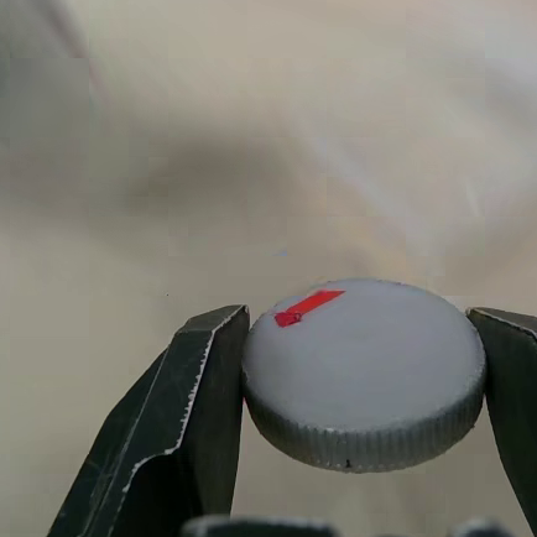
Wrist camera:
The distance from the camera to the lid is 0.086 metres.
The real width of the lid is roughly 0.043 metres.
